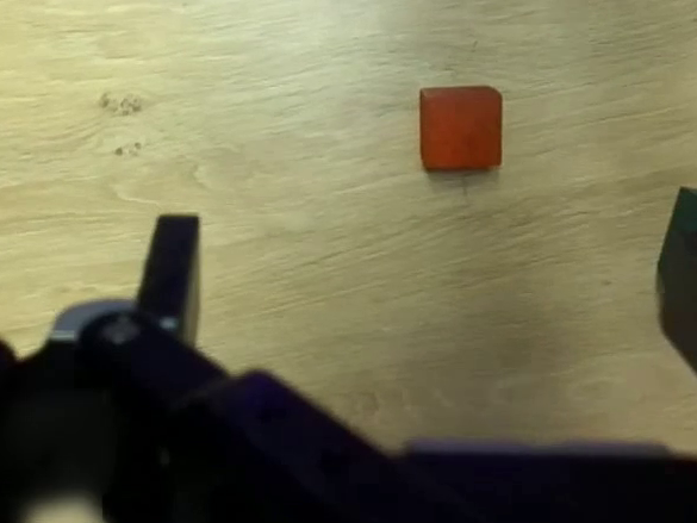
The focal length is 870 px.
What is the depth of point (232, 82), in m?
0.497
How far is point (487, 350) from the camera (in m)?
0.515
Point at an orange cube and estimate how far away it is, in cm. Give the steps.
Position in the image: (460, 107)
Edge pixels: (460, 87), (462, 170)
Span in the image = sqrt((462 - 460)^2 + (170 - 87)^2) = 83 px
Actual span: about 4.6 cm
Depth = focal length * actual span / span in the image = 870 * 4.6 / 83 = 48.2 cm
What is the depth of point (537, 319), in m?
0.509
